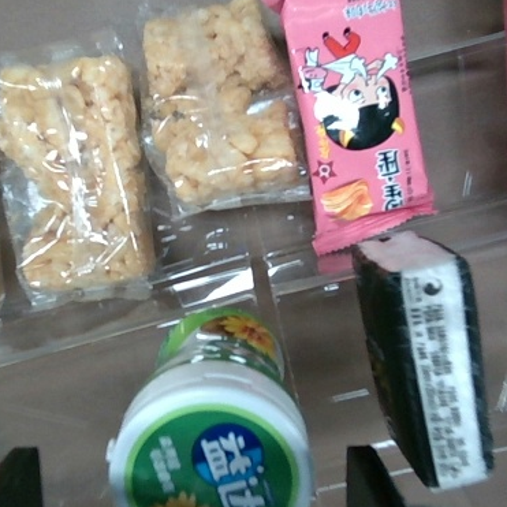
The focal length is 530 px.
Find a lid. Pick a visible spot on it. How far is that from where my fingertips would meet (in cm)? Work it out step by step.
Where the fingertips would meet: pixel (198, 452), depth ≈ 15.5 cm
Lid: pixel (212, 458), depth ≈ 13.5 cm
Ahead = object depth - fingertip depth = 13.5 - 15.5 = -2.0 cm
Right of the fingertips ≈ 0.5 cm
Down from the fingertips ≈ -0.5 cm
Total distance = √(ahead² + right² + down²) = √((-2.0)² + 0.5² + (-0.5)²) = 2.1 cm
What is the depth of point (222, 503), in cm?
13.8
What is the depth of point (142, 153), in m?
0.256
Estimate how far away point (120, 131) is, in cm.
24.2
